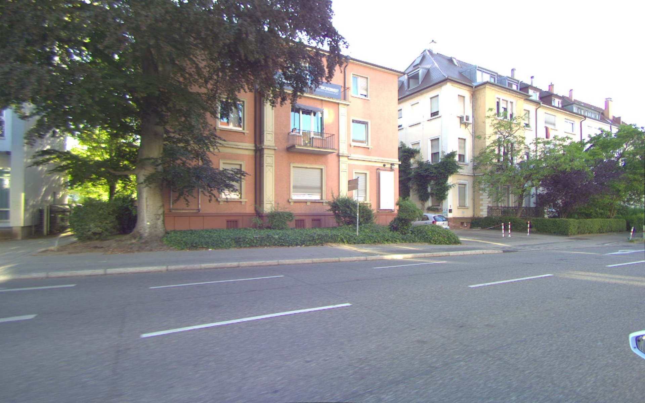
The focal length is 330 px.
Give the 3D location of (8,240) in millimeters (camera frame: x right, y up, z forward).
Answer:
(-12610, -1403, 13165)

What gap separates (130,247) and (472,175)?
26.4 meters

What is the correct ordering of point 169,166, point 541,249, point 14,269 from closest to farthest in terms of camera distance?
point 14,269 → point 169,166 → point 541,249

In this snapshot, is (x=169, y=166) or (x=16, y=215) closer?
(x=169, y=166)

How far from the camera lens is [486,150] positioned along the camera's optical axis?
24121 millimetres

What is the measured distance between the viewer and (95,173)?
14463 millimetres

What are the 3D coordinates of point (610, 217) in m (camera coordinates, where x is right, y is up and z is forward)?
(21.95, -1.03, 25.40)

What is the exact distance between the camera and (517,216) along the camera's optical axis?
24844 millimetres

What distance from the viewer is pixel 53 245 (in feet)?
38.1

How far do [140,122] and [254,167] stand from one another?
6.83 m

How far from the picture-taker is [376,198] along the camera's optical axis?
23.4 meters

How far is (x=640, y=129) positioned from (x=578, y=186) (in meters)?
8.81

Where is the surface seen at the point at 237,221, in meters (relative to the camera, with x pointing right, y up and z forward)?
(-4.88, -0.96, 18.33)

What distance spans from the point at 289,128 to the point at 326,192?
436 cm

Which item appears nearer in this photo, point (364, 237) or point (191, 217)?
point (364, 237)

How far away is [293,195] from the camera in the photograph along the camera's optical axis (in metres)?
19.3

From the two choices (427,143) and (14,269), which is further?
(427,143)

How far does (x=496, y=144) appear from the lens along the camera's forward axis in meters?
25.4

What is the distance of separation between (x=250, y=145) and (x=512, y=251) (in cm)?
1380

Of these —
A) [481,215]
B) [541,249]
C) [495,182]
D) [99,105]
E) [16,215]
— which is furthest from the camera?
[481,215]

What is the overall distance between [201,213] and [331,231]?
7147mm

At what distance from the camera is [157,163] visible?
520 inches

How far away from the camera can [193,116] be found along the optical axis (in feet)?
35.0
